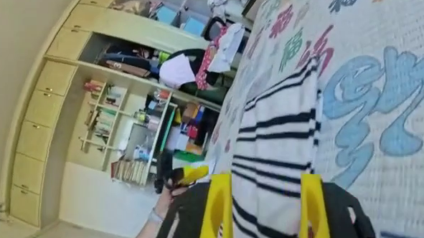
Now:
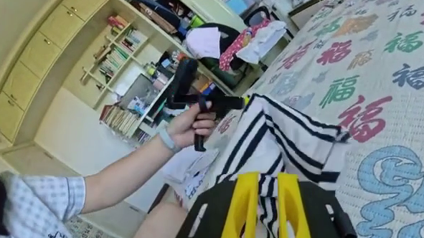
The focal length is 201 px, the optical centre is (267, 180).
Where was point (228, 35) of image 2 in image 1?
[196, 56]
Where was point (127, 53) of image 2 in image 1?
[114, 110]
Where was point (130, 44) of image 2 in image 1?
[114, 101]
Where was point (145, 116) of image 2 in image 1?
[152, 159]
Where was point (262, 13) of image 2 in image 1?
[217, 23]
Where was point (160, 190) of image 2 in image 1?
hidden
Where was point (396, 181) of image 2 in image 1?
[359, 91]
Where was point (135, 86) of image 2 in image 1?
[133, 136]
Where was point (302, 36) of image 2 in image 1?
[257, 26]
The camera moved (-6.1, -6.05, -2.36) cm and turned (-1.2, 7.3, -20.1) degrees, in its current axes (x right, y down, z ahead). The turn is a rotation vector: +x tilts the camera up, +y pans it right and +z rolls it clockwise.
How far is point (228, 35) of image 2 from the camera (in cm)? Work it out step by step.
Same point in image 1: (196, 56)
Lens distortion: too large to triangulate
Depth by eye: about 142.8 cm
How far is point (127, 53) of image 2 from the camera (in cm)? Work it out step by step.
Same point in image 1: (114, 110)
Lens distortion: too large to triangulate
Depth by eye: about 171.3 cm
